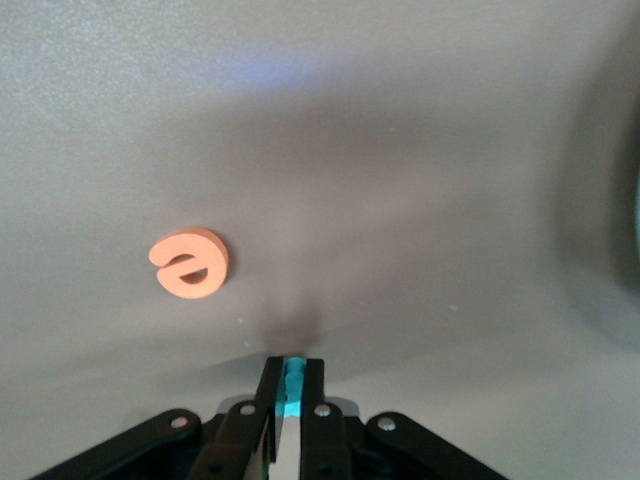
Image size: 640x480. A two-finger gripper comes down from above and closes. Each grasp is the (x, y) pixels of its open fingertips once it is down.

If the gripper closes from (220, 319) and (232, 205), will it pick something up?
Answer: No

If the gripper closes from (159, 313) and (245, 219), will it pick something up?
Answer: Yes

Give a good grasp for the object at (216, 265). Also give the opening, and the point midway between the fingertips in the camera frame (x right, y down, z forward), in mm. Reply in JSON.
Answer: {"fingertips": [[186, 321], [202, 195]], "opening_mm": 52, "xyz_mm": [-48, 8, 143]}

